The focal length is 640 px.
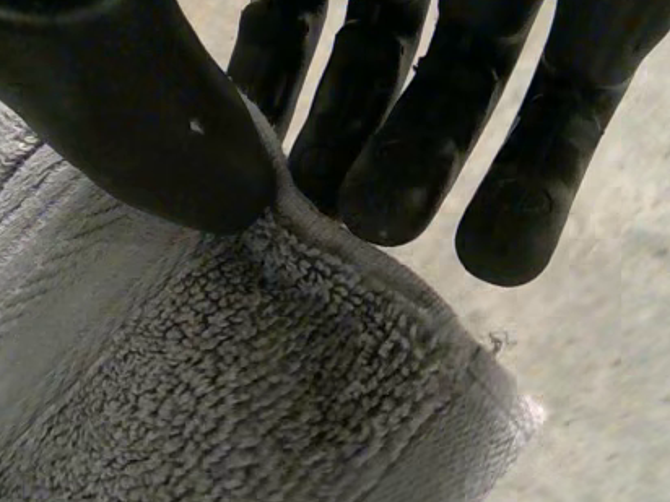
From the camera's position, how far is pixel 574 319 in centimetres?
67.4

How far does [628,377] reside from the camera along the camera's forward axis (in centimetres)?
65.2

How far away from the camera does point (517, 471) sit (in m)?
0.662

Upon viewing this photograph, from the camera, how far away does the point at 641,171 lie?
682 mm

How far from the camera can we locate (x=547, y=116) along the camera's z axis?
0.384 ft

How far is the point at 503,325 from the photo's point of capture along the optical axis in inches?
27.12

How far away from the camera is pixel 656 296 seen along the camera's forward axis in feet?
2.162
